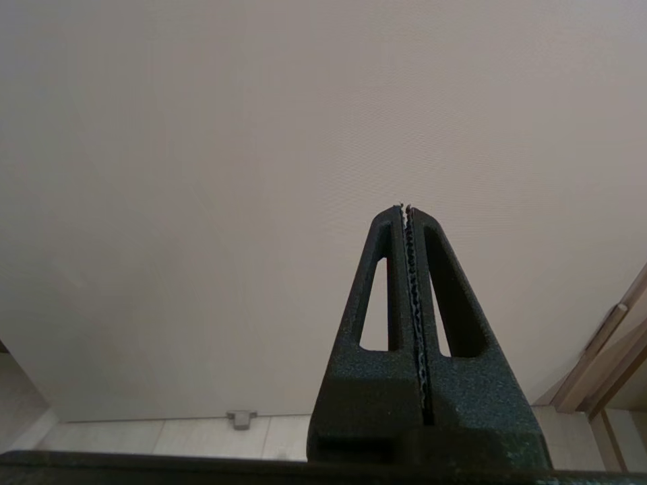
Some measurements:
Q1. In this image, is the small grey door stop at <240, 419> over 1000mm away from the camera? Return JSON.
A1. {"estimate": false}

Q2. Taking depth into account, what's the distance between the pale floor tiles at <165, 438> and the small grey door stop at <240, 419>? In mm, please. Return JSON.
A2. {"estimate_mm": 108}

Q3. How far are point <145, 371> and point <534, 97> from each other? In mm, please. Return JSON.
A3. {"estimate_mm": 513}

